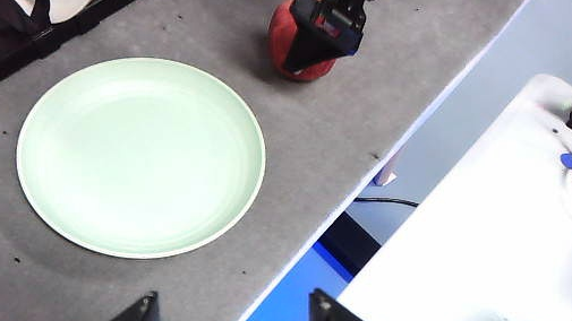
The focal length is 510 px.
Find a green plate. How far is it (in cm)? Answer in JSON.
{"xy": [142, 152], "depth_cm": 44.2}
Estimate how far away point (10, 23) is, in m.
0.478
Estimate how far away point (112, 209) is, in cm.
41.3
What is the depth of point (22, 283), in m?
0.381
